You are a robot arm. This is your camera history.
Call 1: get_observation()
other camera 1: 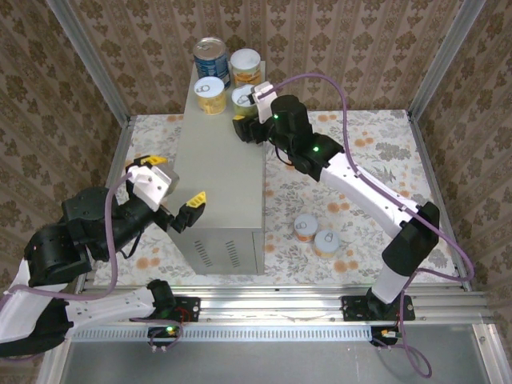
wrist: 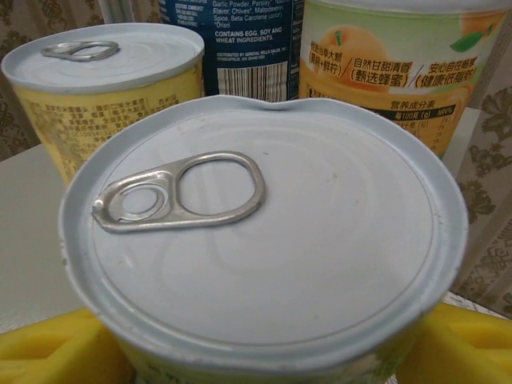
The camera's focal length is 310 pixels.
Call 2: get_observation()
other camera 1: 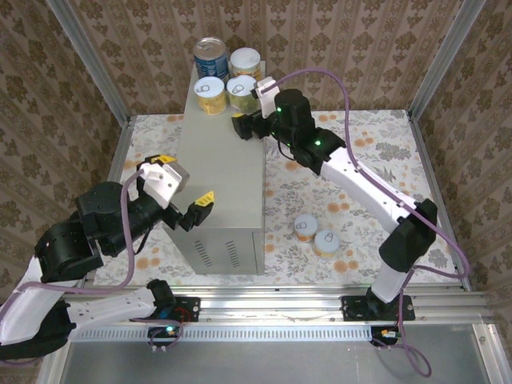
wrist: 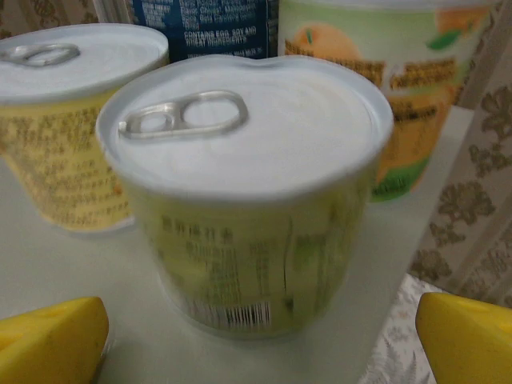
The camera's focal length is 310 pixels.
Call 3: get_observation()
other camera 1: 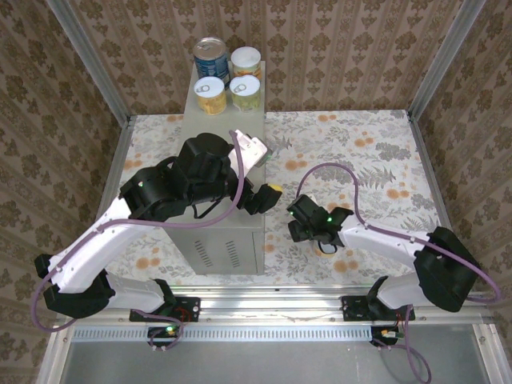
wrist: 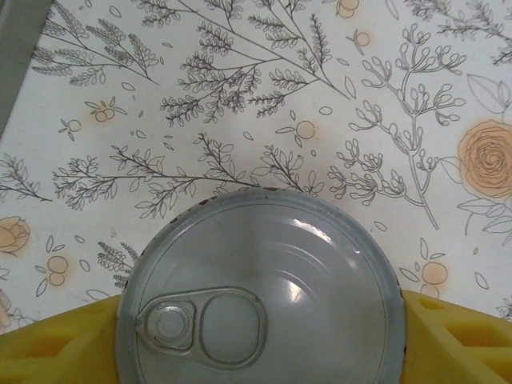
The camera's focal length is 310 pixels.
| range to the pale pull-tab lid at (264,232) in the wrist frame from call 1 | 5 cm |
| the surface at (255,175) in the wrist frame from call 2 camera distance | 6 cm |
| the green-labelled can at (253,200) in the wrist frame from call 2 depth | 6 cm |
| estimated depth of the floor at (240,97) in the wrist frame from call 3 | 15 cm |
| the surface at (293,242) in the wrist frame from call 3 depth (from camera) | 8 cm |
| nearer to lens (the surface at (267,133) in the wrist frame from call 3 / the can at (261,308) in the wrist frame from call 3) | The can at (261,308) in the wrist frame from call 3 |
